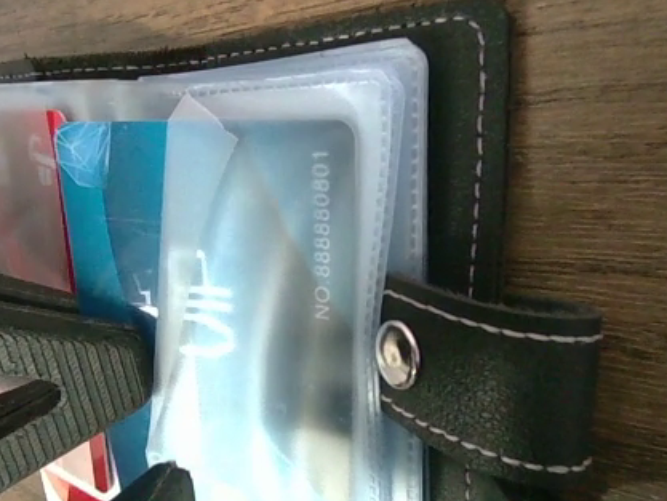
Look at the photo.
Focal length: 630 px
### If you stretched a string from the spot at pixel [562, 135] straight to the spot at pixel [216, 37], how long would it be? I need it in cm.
I'd say 6.8 centimetres.

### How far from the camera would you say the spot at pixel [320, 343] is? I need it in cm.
The camera is 9.6 centimetres from the spot at pixel [320, 343].

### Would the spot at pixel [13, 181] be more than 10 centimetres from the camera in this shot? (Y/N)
Y

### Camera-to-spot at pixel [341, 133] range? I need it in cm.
Roughly 9.0 centimetres from the viewpoint.

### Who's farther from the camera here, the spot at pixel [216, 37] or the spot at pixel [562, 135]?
The spot at pixel [216, 37] is further away.

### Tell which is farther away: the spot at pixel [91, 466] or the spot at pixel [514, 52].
The farther one is the spot at pixel [91, 466].

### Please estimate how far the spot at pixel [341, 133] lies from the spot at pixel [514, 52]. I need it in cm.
Somewhere around 2.6 centimetres.

